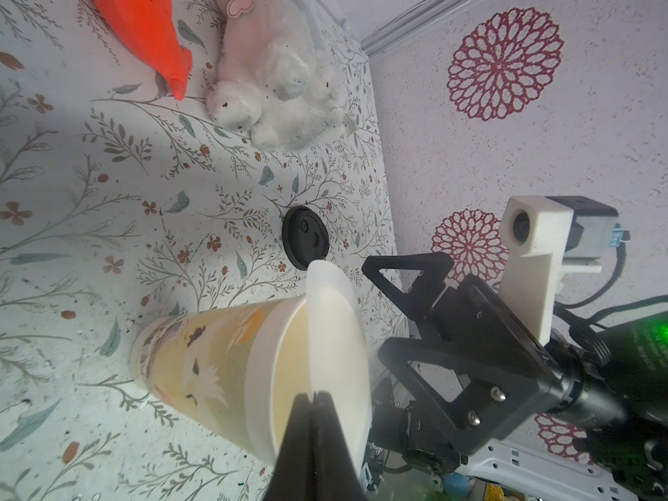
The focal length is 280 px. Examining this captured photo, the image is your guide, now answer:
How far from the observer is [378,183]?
27.71 inches

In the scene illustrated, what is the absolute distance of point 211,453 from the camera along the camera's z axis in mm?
263

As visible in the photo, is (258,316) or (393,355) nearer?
(258,316)

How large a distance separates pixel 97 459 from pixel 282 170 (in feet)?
1.122

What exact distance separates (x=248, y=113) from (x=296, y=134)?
0.067 meters

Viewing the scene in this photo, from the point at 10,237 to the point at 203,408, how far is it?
0.165 meters

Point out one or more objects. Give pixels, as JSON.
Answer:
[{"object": "leak-proof paper", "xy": [338, 347]}]

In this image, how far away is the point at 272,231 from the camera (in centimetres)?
37.4

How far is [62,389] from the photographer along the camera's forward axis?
0.591 ft

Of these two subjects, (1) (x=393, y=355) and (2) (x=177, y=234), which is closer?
(1) (x=393, y=355)

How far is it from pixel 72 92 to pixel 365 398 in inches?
11.65

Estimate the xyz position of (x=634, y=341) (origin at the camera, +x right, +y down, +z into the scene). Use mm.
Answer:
(196, 55, 195)

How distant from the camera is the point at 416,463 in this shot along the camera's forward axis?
43.3cm

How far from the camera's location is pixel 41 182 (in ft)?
0.601

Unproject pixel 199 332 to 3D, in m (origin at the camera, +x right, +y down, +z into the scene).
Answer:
(-0.083, 0.047, 0.168)

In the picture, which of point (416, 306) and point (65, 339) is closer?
point (65, 339)

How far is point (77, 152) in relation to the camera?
0.202 meters

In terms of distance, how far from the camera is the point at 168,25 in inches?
9.01
